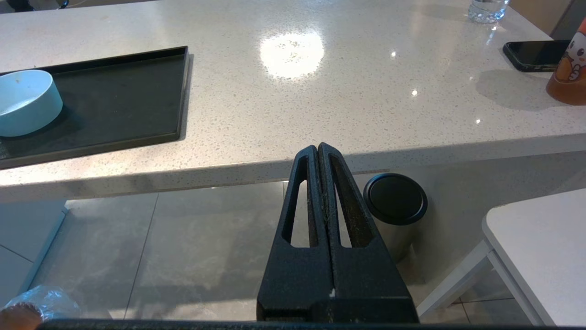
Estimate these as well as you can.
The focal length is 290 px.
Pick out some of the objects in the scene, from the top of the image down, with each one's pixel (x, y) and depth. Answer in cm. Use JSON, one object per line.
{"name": "black smartphone", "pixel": [545, 56], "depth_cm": 48.0}
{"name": "black rectangular tray", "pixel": [135, 100], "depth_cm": 47.6}
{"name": "light blue bowl", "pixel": [30, 100], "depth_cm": 48.0}
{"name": "trash can", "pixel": [397, 203], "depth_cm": 93.8}
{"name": "white stool", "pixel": [537, 247], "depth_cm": 39.8}
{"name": "clear plastic bag", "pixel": [51, 302], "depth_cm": 83.8}

